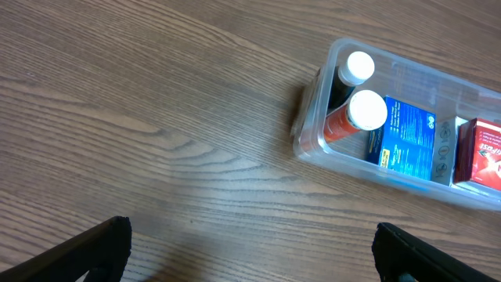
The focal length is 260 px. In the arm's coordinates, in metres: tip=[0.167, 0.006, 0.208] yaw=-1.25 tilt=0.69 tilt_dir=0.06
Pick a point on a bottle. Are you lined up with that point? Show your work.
Bottle: at (361, 116)
Spot straight below the gripper: (211, 205)
Offset right in the image ≈ 0.107 m
Offset up in the image ≈ 0.076 m
Image right, in the arm's axes = (cos(yaw), sin(yaw)) = (cos(-1.25), sin(-1.25)) = (0.315, -0.949)
Image up, in the arm's axes = (-sin(yaw), cos(yaw)) = (0.949, 0.315)
Move = offset right * image right + offset up * image up = 0.107 * (0.315, -0.949) + 0.076 * (0.949, 0.315) = (0.106, -0.078) m
Goal = tip + move = (0.167, 0.006) + (0.106, -0.078) = (0.273, -0.072) m
Length of the move = sqrt(0.106^2 + (-0.078)^2) = 0.132 m
Lined up (within 0.02 m)? 0.132 >= 0.02, so no
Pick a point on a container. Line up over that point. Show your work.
Container: at (441, 93)
Spot straight below the gripper: (211, 205)
Offset right in the image ≈ 0.272 m
Offset up in the image ≈ 0.138 m
Image right, in the arm's axes = (cos(yaw), sin(yaw)) = (cos(-1.25), sin(-1.25)) = (0.315, -0.949)
Image up, in the arm's axes = (-sin(yaw), cos(yaw)) = (0.949, 0.315)
Move = offset right * image right + offset up * image up = 0.272 * (0.315, -0.949) + 0.138 * (0.949, 0.315) = (0.217, -0.215) m
Goal = tip + move = (0.167, 0.006) + (0.217, -0.215) = (0.384, -0.209) m
Length of the move = sqrt(0.217^2 + (-0.215)^2) = 0.305 m
Already lined up (within 0.02 m)? 0.305 >= 0.02, so no
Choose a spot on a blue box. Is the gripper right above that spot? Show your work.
Blue box: at (401, 141)
Spot straight below the gripper: (211, 205)
Offset right in the image ≈ 0.241 m
Offset up in the image ≈ 0.083 m
Image right, in the arm's axes = (cos(yaw), sin(yaw)) = (cos(-1.25), sin(-1.25)) = (0.315, -0.949)
Image up, in the arm's axes = (-sin(yaw), cos(yaw)) = (0.949, 0.315)
Move = offset right * image right + offset up * image up = 0.241 * (0.315, -0.949) + 0.083 * (0.949, 0.315) = (0.155, -0.203) m
Goal = tip + move = (0.167, 0.006) + (0.155, -0.203) = (0.322, -0.197) m
Length of the move = sqrt(0.155^2 + (-0.203)^2) = 0.255 m
Lined up (within 0.02 m)? 0.255 >= 0.02, so no
